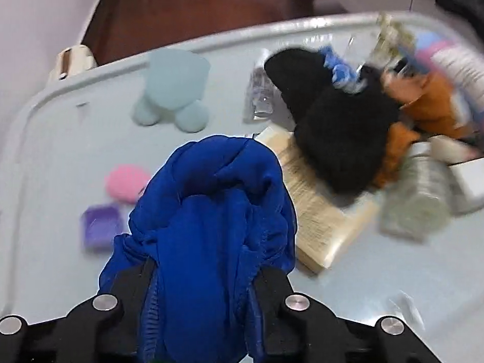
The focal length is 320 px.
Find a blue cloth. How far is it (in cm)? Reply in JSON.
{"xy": [213, 218], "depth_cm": 10.9}
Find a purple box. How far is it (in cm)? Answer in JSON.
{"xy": [99, 220], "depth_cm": 22.4}
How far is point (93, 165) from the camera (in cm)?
28.5
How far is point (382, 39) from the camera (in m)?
0.313
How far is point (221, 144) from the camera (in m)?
0.120
